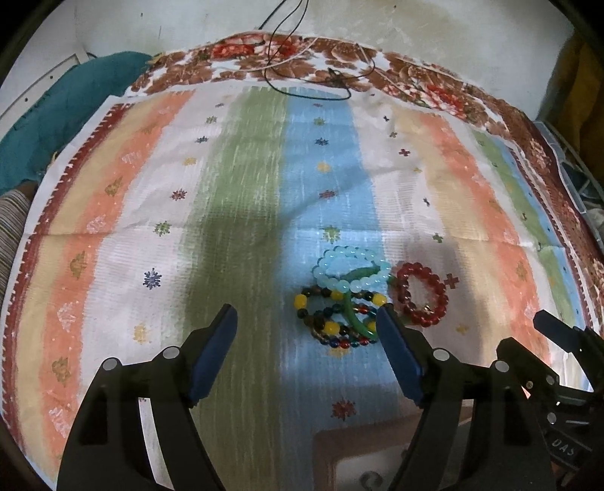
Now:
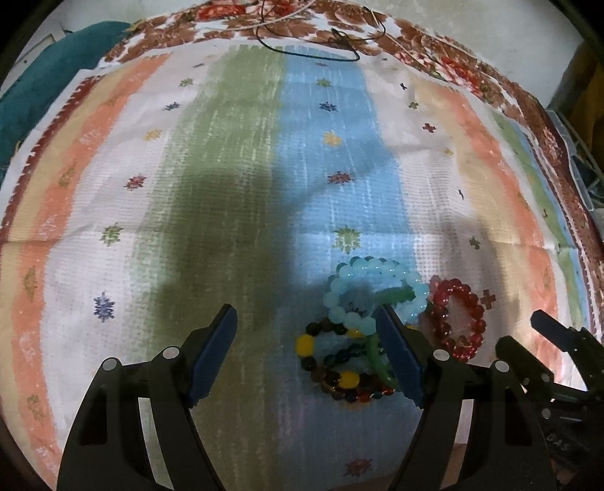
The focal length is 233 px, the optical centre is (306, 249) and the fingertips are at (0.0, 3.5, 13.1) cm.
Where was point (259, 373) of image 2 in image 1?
[267, 320]
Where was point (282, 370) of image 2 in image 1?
[284, 319]
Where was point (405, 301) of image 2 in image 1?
[372, 274]
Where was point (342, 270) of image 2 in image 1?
[327, 254]
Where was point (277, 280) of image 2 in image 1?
[282, 260]
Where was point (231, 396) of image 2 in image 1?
[246, 337]
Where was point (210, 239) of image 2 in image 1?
[237, 234]
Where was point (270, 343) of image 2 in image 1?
[276, 301]
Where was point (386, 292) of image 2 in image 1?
[360, 270]
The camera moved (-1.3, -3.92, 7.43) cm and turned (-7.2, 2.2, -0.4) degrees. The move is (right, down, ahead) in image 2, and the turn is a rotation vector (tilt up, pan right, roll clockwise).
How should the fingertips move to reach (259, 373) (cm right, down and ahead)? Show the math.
In image 1: (267, 320)
Lens distortion: too large to triangulate
Estimated depth ~ 12.8 cm
Right of the camera ~ -2.9 cm
Down from the camera ~ 7.7 cm
Offset = (right, down, depth) - fingertips = (-2.9, 7.7, 12.8) - (0.0, 3.5, 13.1) = (-2.9, 4.2, -0.3) cm
If I closed now, would that point be between the fingertips? no
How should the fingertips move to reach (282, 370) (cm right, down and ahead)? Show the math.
In image 1: (284, 319)
Lens distortion: too large to triangulate
Estimated depth ~ 13.1 cm
Right of the camera ~ -1.4 cm
Down from the camera ~ 7.6 cm
Offset = (right, down, depth) - fingertips = (-1.4, 7.6, 13.1) - (0.0, 3.5, 13.1) = (-1.4, 4.1, 0.0) cm
If I closed now, would that point be between the fingertips? no
